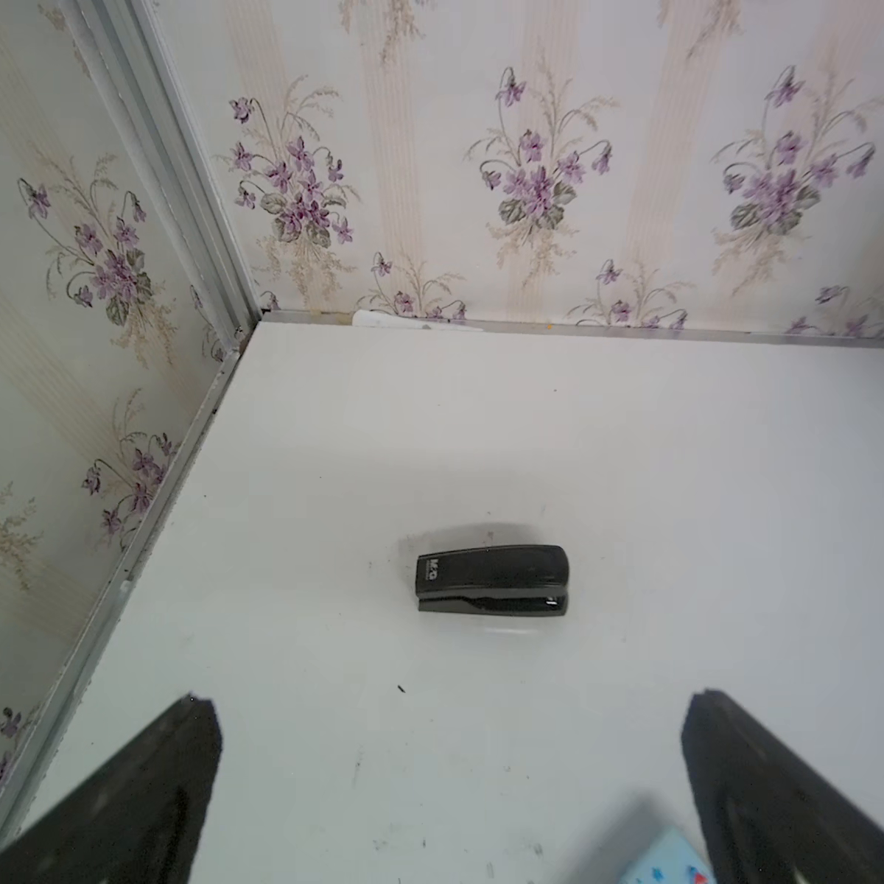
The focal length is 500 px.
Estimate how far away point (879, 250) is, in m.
0.462
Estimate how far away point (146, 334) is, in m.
0.455
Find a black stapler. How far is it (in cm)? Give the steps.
Location: (507, 581)
Endpoints: (415, 580), (566, 580)
Apparent span = 566 − 415 = 151 px
Physical span ≈ 9.8 cm
Depth = focal length × physical span ÷ apparent span = 500 × 9.8 ÷ 151 = 32.5 cm
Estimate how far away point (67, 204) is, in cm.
36.8
